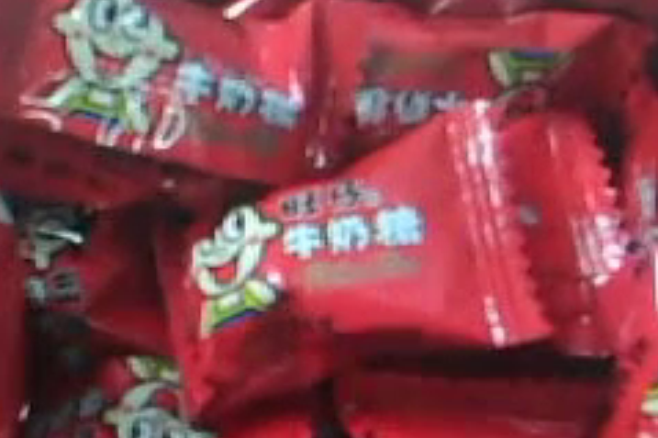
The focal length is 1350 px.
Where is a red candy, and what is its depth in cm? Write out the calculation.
Pixel: (400, 252)
Endpoints: (173, 304), (515, 219)
Size in the image = sqrt((515 - 173)^2 + (304 - 219)^2) = 352 px
Actual size: about 3.7 cm
Distance = focal length * actual size / size in the image = 1350 * 3.7 / 352 = 14.2 cm
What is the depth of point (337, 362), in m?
0.144
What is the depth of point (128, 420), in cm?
14.5
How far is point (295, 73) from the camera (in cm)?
14.9
